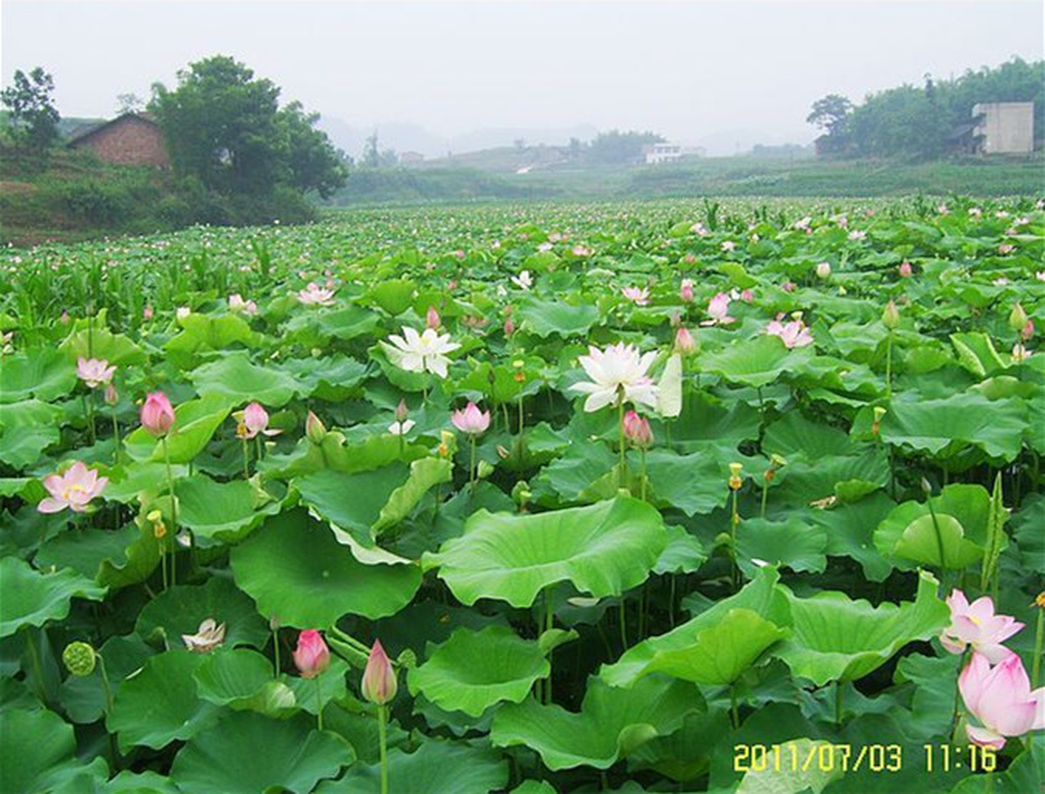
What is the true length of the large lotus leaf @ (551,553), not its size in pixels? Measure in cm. Approximately 58 cm.
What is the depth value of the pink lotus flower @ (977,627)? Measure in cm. Approximately 293 cm.
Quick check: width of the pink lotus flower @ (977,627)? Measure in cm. Approximately 17 cm.
